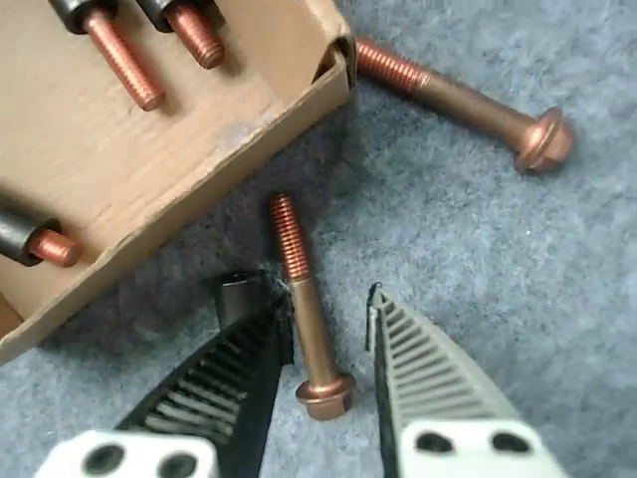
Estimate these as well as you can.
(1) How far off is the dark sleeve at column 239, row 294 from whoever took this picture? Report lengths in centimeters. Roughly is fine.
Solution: 14 cm
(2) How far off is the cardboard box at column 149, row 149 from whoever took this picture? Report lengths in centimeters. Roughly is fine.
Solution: 15 cm
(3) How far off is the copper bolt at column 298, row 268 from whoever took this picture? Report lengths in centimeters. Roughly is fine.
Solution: 15 cm
